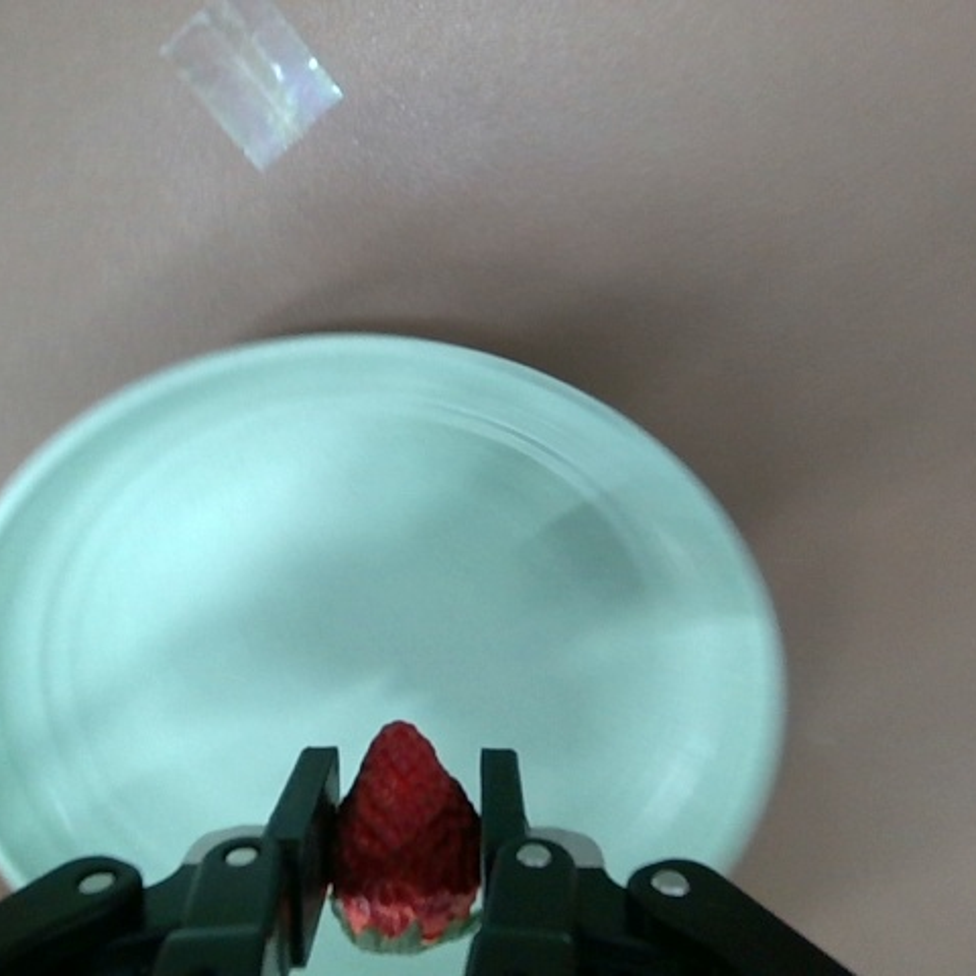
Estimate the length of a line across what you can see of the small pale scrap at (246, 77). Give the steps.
Physical size ~ 2.3 cm
Opposite edges: (209, 108), (297, 36)
Size in pixels = sqrt((297 - 209)**2 + (108 - 36)**2) = 114 px
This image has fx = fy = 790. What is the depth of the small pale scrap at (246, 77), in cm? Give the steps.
Depth = focal length * physical size / size in pixels = 790 * 2.3 / 114 = 15.9 cm
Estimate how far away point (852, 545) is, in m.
0.203
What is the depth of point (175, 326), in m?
0.178
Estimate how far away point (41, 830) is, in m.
0.202
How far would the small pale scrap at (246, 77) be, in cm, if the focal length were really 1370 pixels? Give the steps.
Depth = focal length * physical size / size in pixels = 1370 * 2.3 / 114 = 27.6 cm
